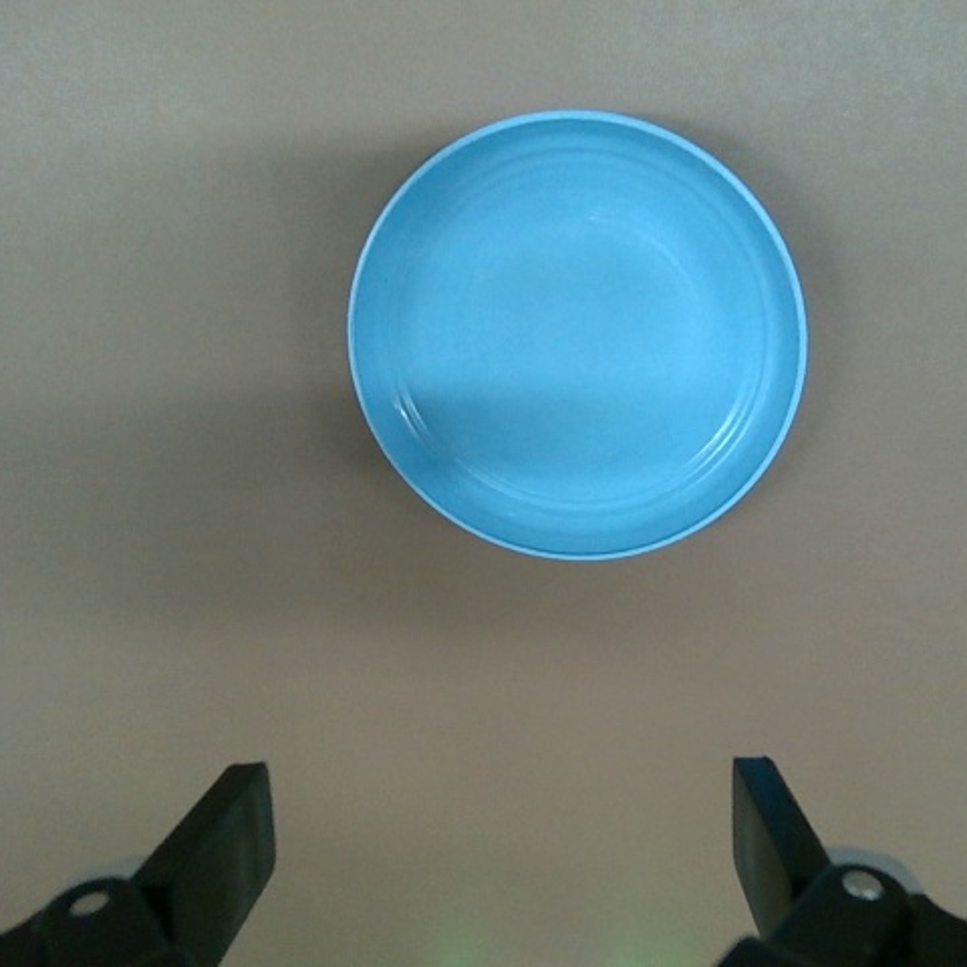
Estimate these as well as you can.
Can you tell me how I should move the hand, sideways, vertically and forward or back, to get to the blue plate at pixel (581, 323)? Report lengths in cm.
That's 2.4 cm to the right, 11.0 cm up and 19.9 cm forward.
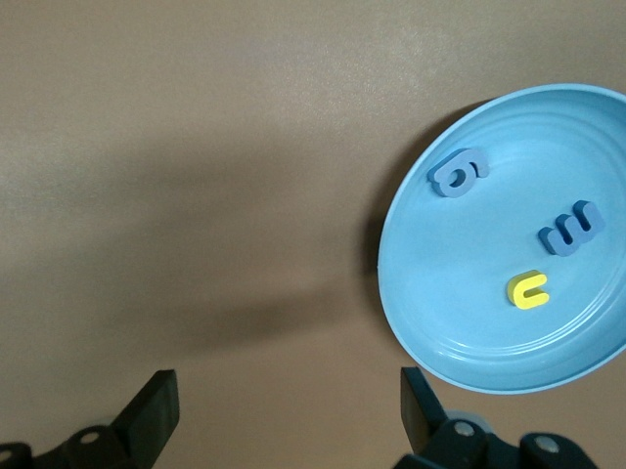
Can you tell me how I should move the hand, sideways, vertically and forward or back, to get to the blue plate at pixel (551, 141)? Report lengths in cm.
That's 15.6 cm to the right, 10.9 cm up and 7.7 cm forward.
